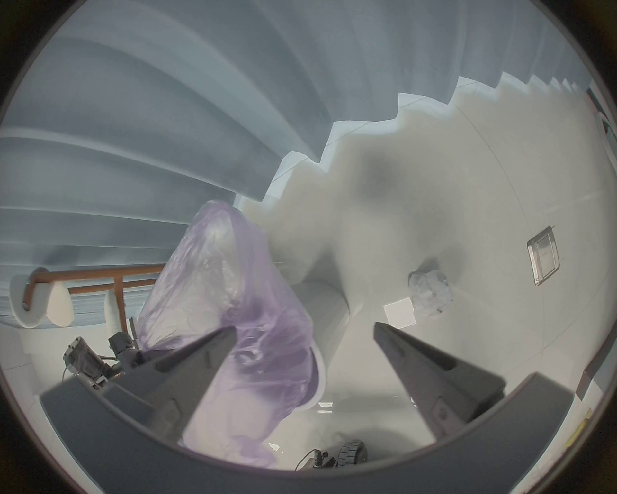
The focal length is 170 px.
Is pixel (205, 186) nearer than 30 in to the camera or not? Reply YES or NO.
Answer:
YES
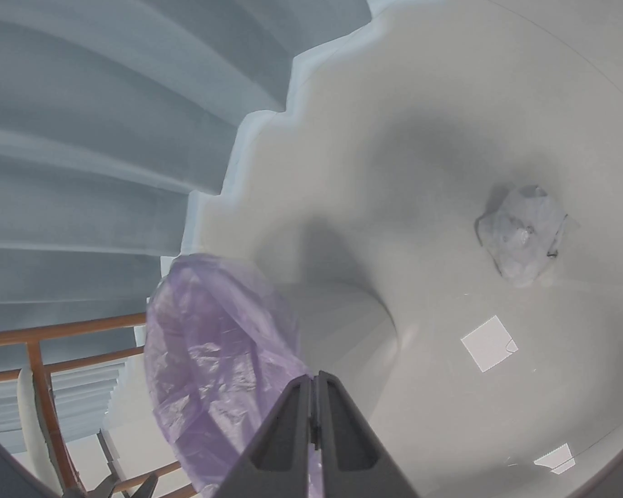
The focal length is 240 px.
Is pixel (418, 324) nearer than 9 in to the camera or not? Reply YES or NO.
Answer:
NO
